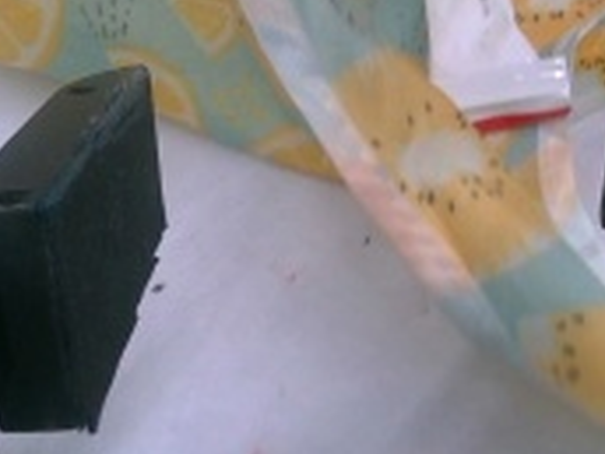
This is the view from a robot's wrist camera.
Q1. How far apart are the spot at pixel (124, 19) and the spot at pixel (494, 272) in real space, point to point, in cm? No need to be exact. Answer in a sentence.
A1. It's about 12 centimetres.

Q2. Distance of the spot at pixel (539, 388) from the lens, in cm? No need to be exact. Answer in a sentence.
A2. That's 14 centimetres.

Q3. What's the z-distance of the spot at pixel (314, 209) from the camera, in cm? No need to be exact. Tell me briefly.
A3. Looks like 17 centimetres.

Q4. How far is the spot at pixel (12, 107) away from the spot at pixel (314, 209), in cm? No need to be exact. Answer in a sentence.
A4. The distance is about 9 centimetres.

Q5. Determine whether the spot at pixel (589, 107) or the spot at pixel (12, 107) is closer to the camera. Tell me briefly.
A5. Should be the spot at pixel (589, 107).

Q6. Has the spot at pixel (216, 36) got more than 40 centimetres of space between it and the camera?
A6. No.

Q7. Tell me the distance from the viewpoint to the spot at pixel (494, 272). [cm] No need to be exact. Tell me briefly.
A7. Approximately 12 centimetres.

